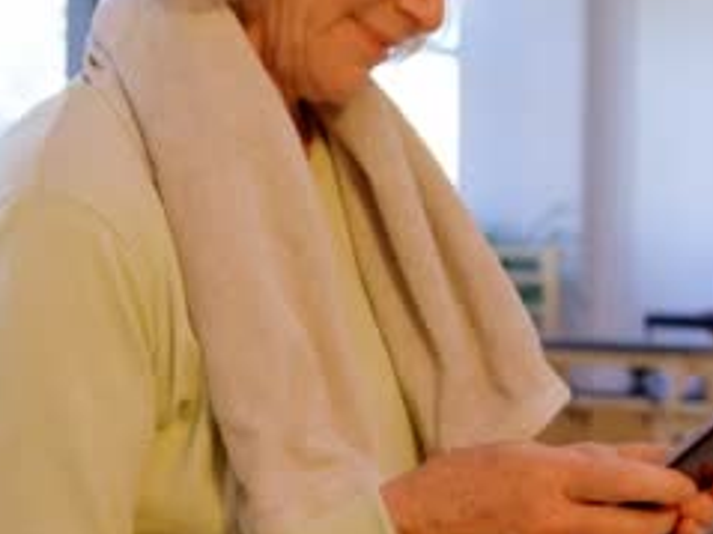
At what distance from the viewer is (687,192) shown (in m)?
9.75

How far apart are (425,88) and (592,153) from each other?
99cm

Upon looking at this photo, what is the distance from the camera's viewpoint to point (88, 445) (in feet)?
2.97

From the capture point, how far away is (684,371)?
6.12 m

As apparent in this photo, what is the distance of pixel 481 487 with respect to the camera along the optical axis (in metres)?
0.97

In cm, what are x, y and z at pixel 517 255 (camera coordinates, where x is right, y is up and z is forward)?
(77, 6, 934)

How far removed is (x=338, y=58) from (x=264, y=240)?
0.15 meters

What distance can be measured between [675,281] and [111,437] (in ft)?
29.5

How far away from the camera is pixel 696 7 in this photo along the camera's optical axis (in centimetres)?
975

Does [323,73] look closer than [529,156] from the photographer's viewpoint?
Yes

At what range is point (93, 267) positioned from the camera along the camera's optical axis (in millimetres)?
922

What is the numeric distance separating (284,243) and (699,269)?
8.83 m

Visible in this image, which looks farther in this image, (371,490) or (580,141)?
(580,141)

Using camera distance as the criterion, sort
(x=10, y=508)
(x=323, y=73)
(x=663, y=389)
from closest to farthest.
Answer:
(x=10, y=508), (x=323, y=73), (x=663, y=389)

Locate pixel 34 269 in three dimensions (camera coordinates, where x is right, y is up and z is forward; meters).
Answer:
(-0.15, 0.00, 0.91)

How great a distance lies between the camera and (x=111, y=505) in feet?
3.02

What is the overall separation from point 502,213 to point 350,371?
28.1ft

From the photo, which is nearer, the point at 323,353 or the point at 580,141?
the point at 323,353

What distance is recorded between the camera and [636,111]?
987cm

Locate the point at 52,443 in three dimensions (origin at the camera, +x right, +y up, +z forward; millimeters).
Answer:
(-139, -80, 898)

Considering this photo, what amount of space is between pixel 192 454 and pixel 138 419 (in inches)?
2.9

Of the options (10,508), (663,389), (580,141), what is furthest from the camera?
(580,141)

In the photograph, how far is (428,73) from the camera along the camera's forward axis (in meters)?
9.13
